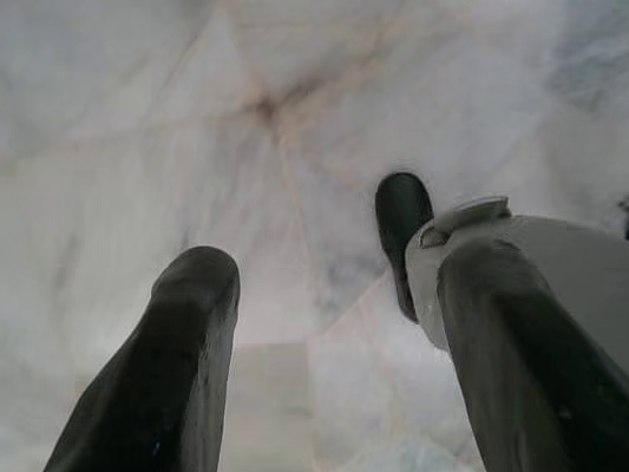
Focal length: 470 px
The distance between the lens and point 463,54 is 57.3 centimetres.
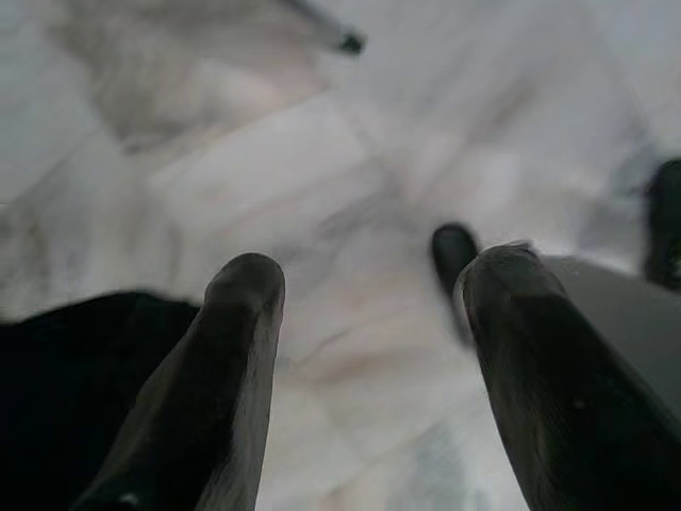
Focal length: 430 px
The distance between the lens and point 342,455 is 66.9 centimetres.
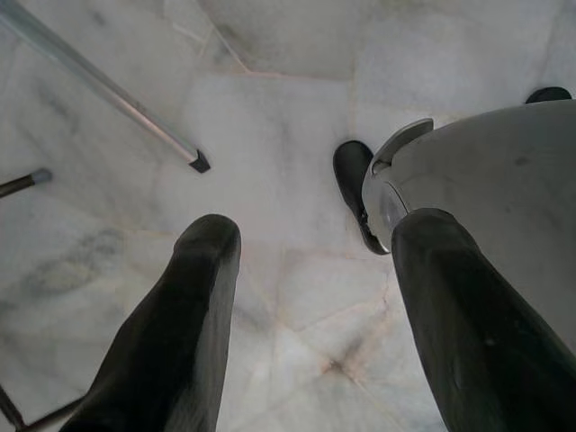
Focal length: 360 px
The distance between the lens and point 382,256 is 60.2 centimetres.
